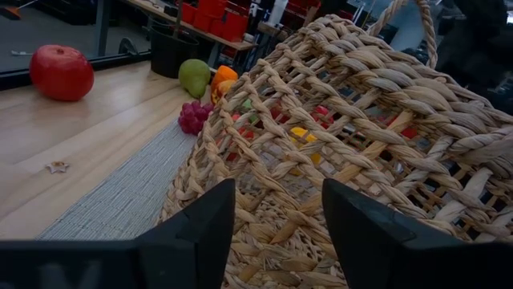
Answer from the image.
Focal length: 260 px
Camera-to-red fruit seen at (x=61, y=68) range in mm? Number only. 373
how far to strafe and how far to raise or lower to aim at the red fruit seen at (x=61, y=68)
I need it in mm. left by 299 and up by 32
